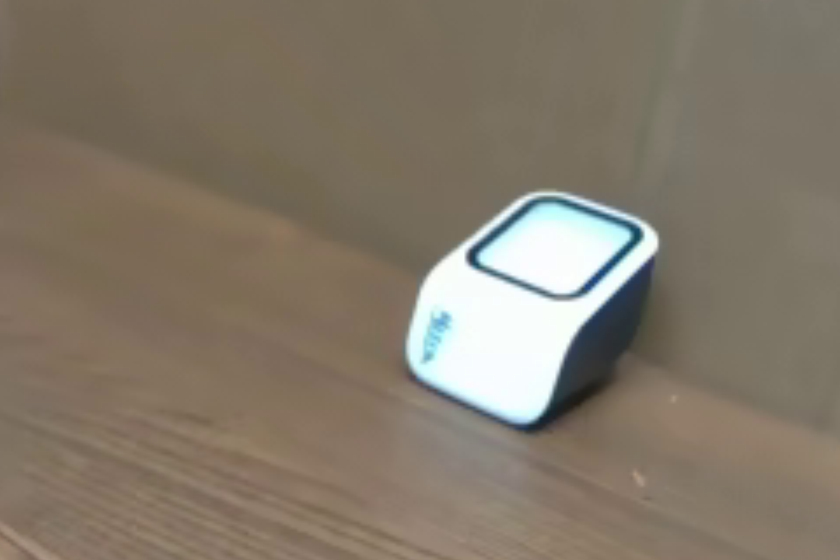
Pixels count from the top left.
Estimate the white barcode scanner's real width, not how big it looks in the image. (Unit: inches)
About 4.4 in
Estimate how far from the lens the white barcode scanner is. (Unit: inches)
About 22.4 in
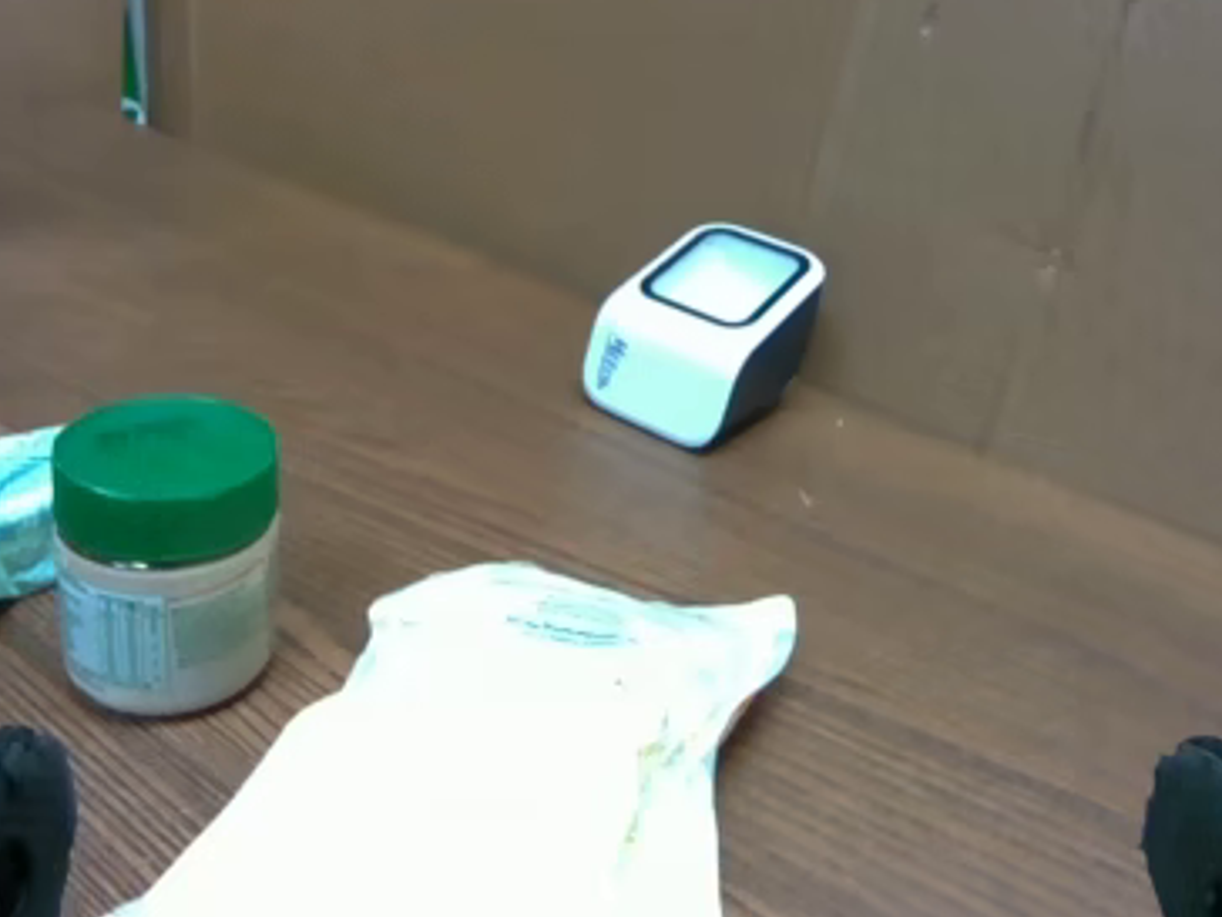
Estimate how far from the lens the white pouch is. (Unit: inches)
About 11.4 in
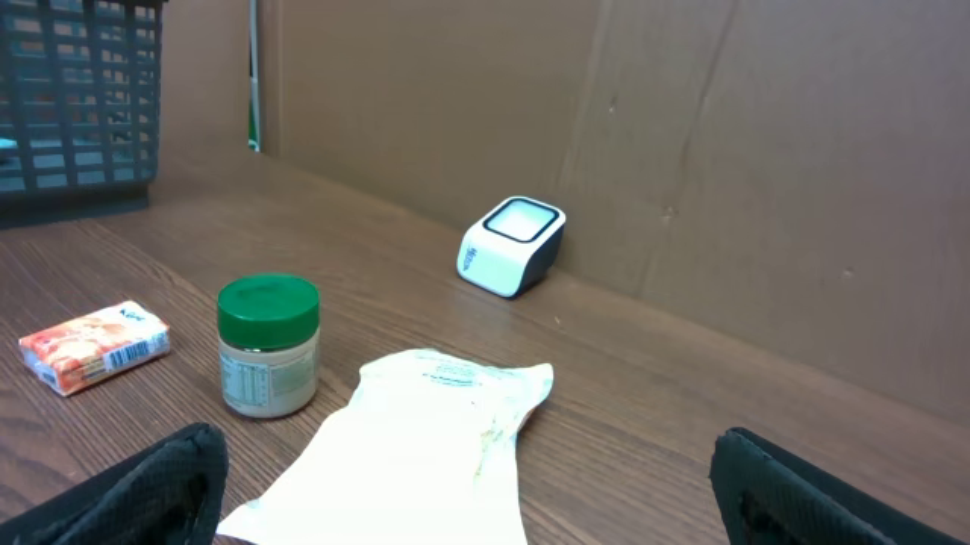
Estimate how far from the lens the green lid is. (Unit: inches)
About 12.9 in
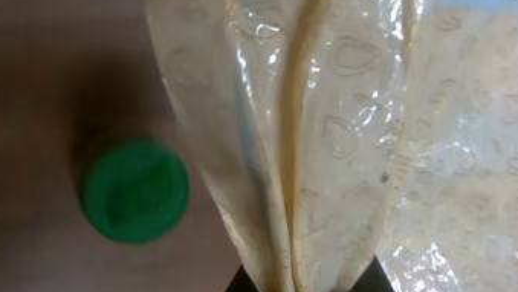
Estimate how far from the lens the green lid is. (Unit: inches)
About 12.4 in
